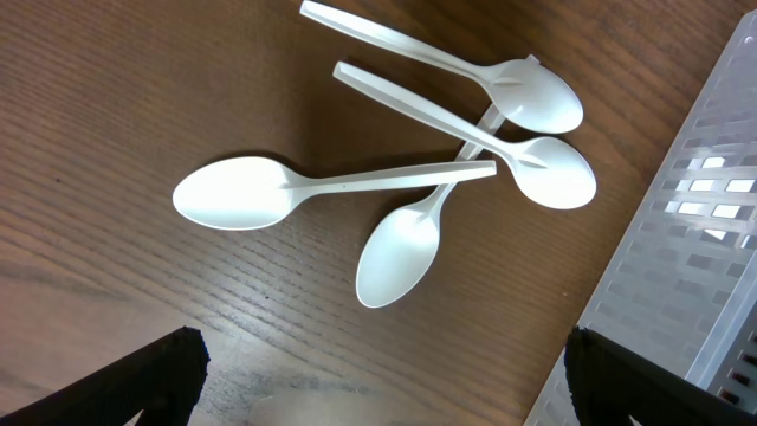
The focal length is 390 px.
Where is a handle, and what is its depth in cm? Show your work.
Location: (424, 175)
Edges: (312, 186), (495, 168)
Span in pixels = √((495 − 312)² + (186 − 168)²) = 184 px
Physical span ≈ 9.9 cm
Distance = focal length × physical span / span in pixels = 390 × 9.9 / 184 = 21.0 cm
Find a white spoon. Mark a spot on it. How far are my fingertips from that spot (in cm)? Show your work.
Where the fingertips would meet: at (377, 349), depth ≈ 9.5 cm
White spoon: at (240, 194), depth ≈ 19.7 cm
Ahead = object depth − fingertip depth = 19.7 − 9.5 = 10.2 cm
Right of the fingertips ≈ -7.1 cm
Down from the fingertips ≈ -4.4 cm
Distance = √(ahead² + right² + down²) = √(10.2² + (-7.1)² + (-4.4)²) = 13.2 cm
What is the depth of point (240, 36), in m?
0.20
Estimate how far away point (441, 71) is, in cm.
21.3
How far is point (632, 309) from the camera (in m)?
0.20
